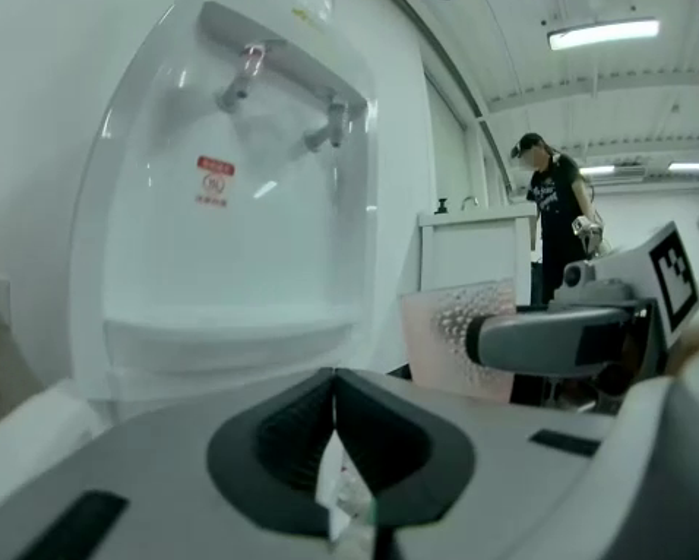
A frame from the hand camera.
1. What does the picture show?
A robot's grippers are in front of a white water dispenser, one holding a pinkish, bumpy translucent cup, while a person in dark clothes stands in the background.
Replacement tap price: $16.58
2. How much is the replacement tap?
The replacement tap costs $16.58.
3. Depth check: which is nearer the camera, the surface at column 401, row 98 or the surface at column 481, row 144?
surface at column 401, row 98
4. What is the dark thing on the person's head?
It is a dark cap.
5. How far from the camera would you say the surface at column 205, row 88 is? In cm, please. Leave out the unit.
13.4
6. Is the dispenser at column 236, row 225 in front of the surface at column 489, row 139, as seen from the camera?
yes
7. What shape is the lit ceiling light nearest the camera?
A long, thin rectangle
